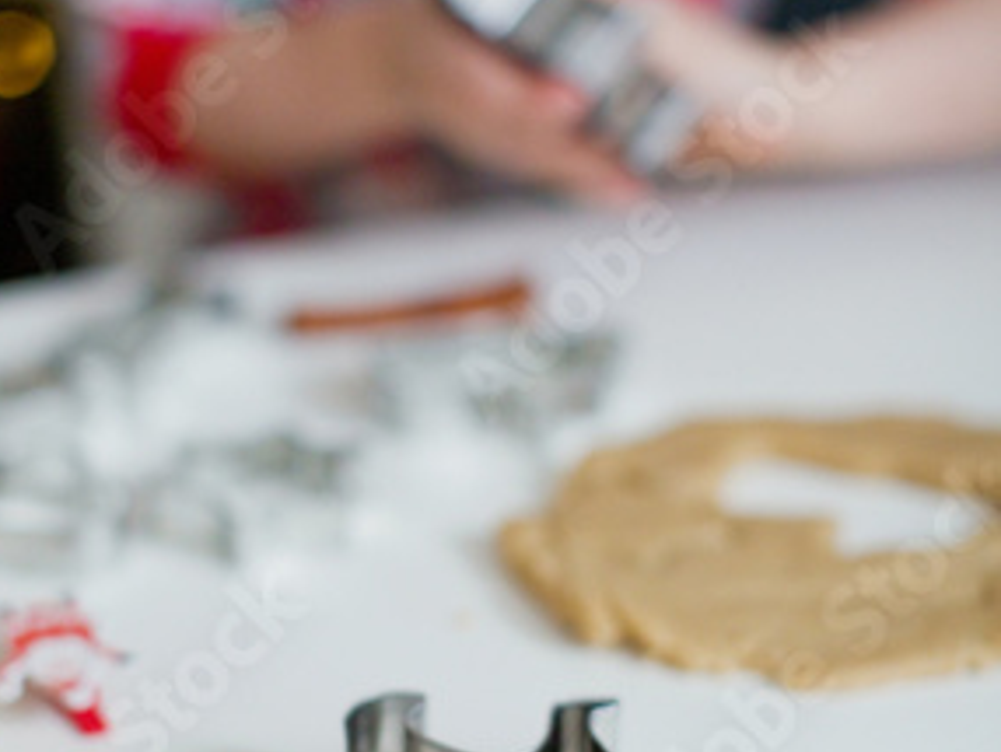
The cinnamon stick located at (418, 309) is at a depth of 76 cm.
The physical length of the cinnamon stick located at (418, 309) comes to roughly 7 cm.
